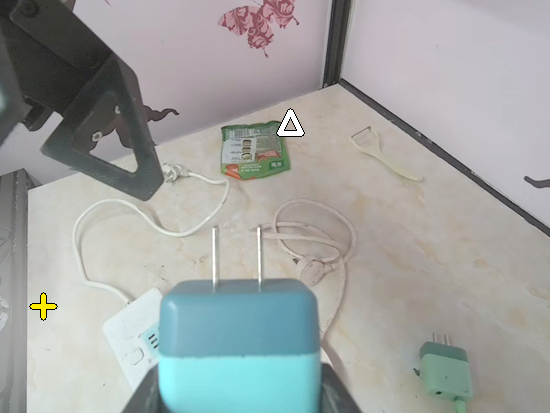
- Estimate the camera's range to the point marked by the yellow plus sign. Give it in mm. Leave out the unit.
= 422
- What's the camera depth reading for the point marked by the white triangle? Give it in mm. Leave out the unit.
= 696
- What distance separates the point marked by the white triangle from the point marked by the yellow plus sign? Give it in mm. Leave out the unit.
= 535
